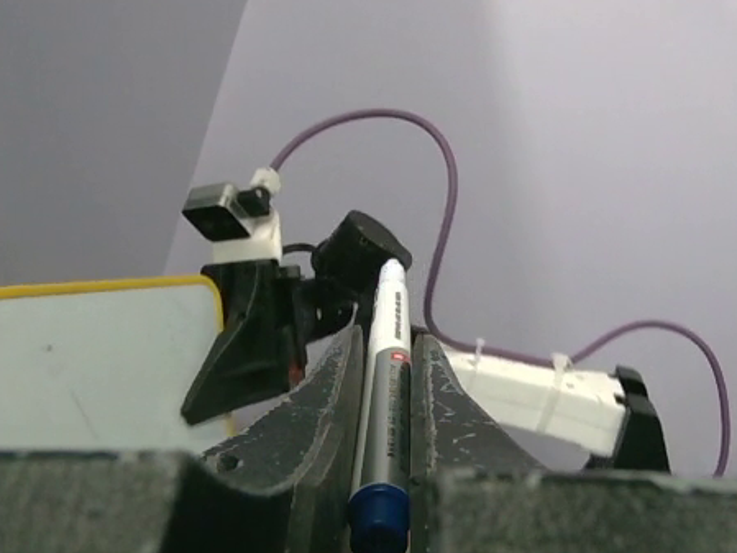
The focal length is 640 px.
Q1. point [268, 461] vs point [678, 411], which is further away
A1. point [678, 411]

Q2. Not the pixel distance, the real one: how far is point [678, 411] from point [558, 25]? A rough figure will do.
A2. 0.54 m

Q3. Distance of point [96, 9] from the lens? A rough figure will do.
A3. 0.81 m

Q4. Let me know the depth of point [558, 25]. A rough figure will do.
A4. 0.82 m

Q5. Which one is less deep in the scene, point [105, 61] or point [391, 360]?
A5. point [391, 360]

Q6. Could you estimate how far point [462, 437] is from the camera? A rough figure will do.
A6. 0.09 m

